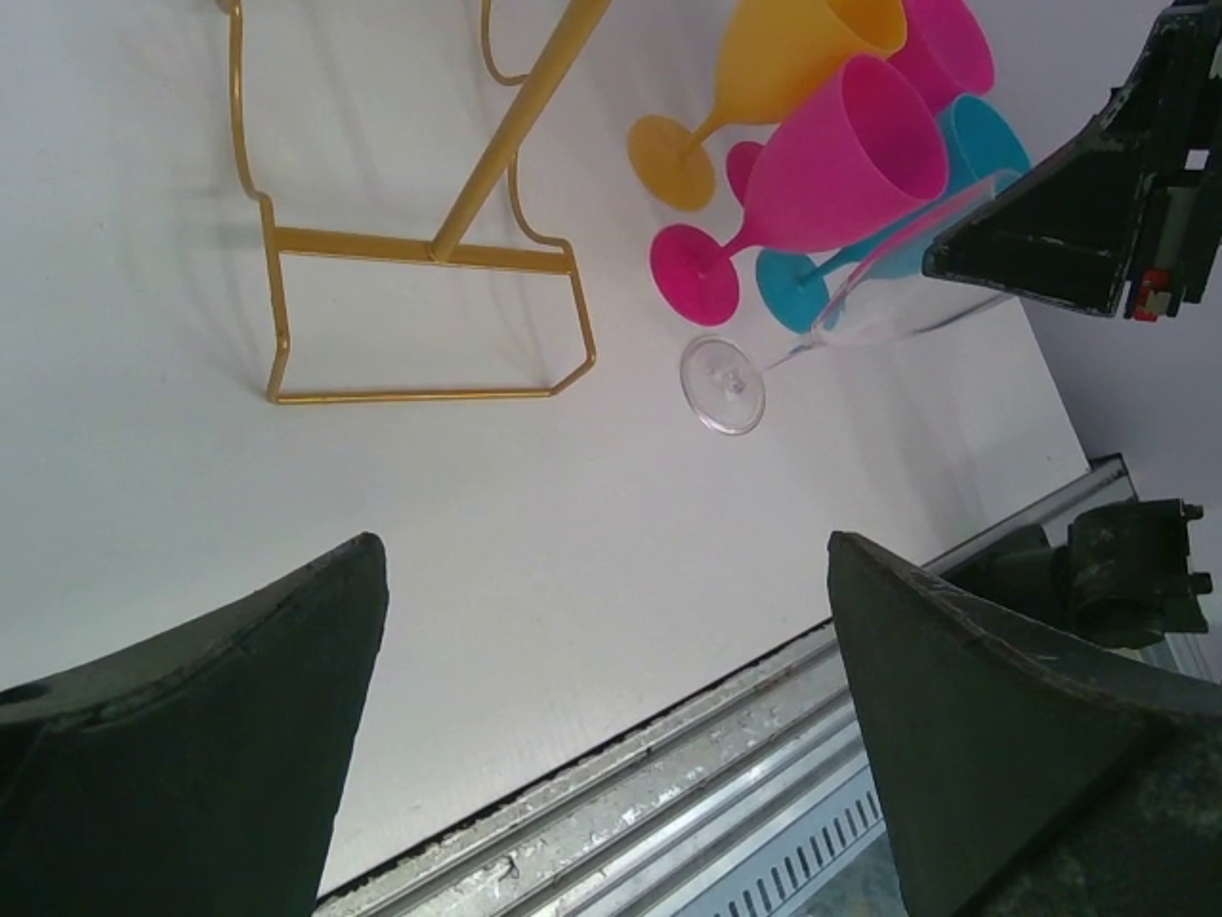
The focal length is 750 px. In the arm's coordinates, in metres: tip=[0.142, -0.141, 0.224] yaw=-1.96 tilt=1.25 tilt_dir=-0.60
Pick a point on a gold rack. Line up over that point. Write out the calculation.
Gold rack: at (443, 249)
Where the gripper would land: (351, 634)
Error right in the image ≈ 0.012 m
Error up in the image ≈ 0.169 m
Image right, in the arm's axes = (cos(yaw), sin(yaw)) = (cos(-1.96), sin(-1.96)) = (-0.379, -0.925)
Image up, in the arm's axes = (-sin(yaw), cos(yaw)) = (0.925, -0.379)
Move = error right × image right + error up × image up = 0.012 × (-0.379, -0.925) + 0.169 × (0.925, -0.379) = (0.152, -0.075) m
New position = tip + move = (0.142, -0.141) + (0.152, -0.075) = (0.294, -0.216) m
Distance to move = √(0.152² + (-0.075)²) = 0.169 m
Lined up already (within 0.02 m)? 0.169 ≥ 0.02, so no
